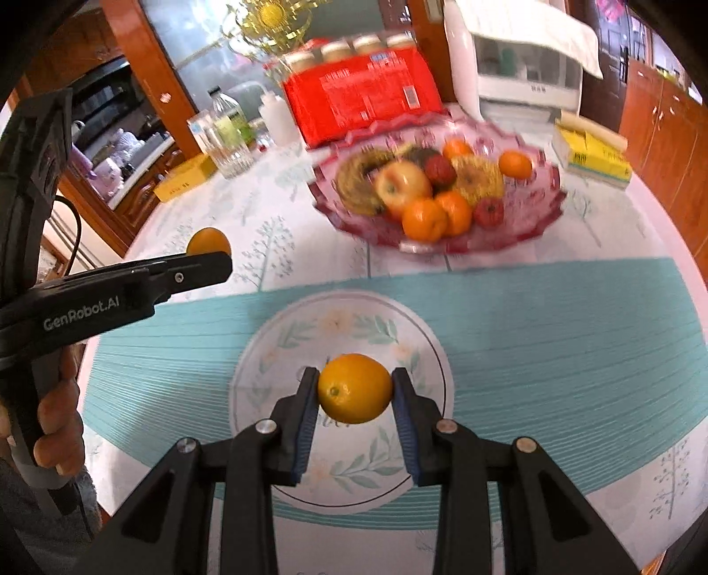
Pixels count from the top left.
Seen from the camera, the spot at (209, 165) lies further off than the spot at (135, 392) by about 26.0 cm.
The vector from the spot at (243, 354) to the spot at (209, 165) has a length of 53.1 cm.
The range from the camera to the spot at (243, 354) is 25.8 cm.
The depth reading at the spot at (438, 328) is 22.7 cm.
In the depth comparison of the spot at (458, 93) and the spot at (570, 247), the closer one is the spot at (570, 247).
